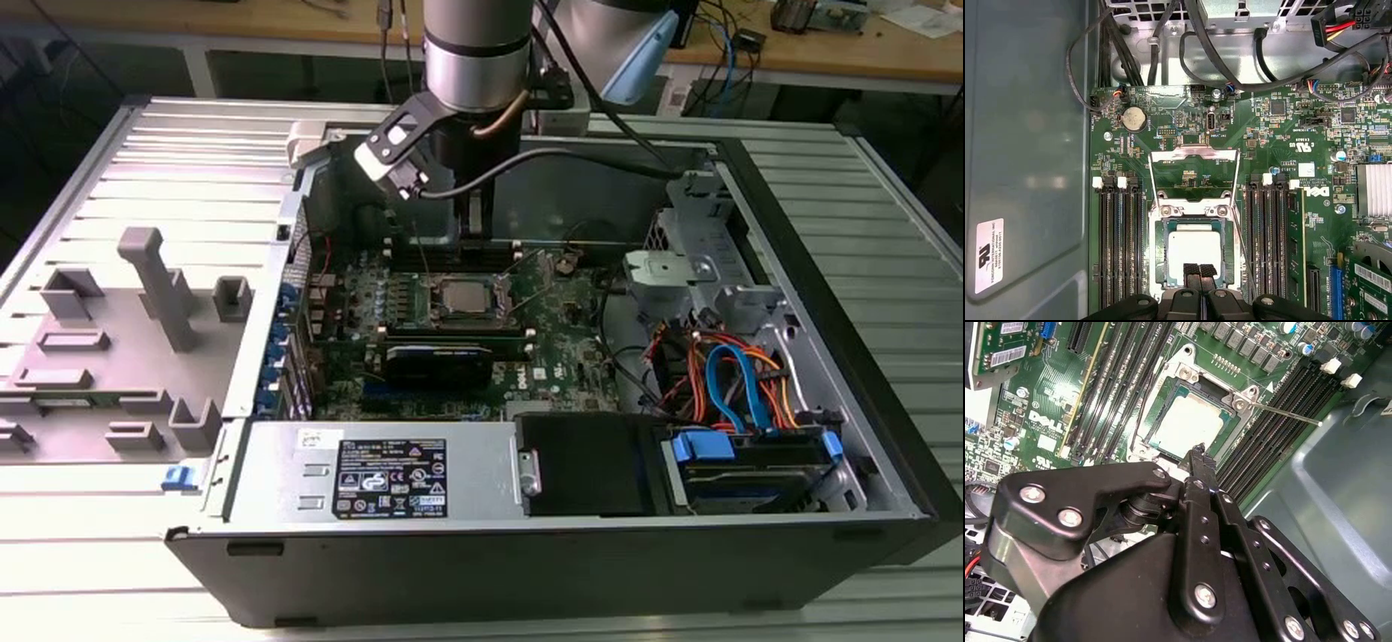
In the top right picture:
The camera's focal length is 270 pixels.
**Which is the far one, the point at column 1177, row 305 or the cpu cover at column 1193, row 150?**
the cpu cover at column 1193, row 150

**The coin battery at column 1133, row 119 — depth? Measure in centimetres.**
22 cm

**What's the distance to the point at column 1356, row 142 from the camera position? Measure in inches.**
9 in

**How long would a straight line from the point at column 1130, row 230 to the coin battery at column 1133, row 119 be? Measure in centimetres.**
9 cm

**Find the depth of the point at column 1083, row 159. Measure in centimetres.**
22 cm

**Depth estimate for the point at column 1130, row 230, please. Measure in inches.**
9 in

